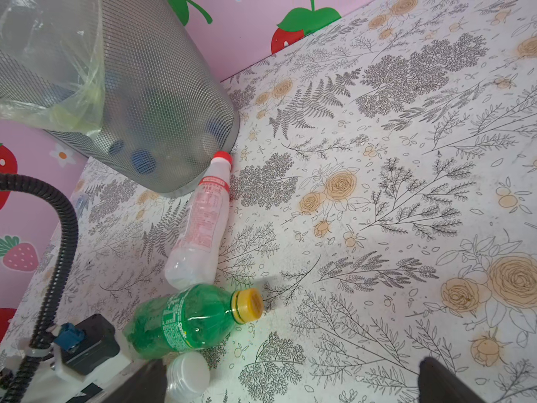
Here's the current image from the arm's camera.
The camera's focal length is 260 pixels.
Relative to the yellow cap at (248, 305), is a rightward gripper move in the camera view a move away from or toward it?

Away from

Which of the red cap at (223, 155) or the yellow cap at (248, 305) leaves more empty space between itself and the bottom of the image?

The red cap

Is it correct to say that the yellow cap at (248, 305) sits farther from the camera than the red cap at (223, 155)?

No

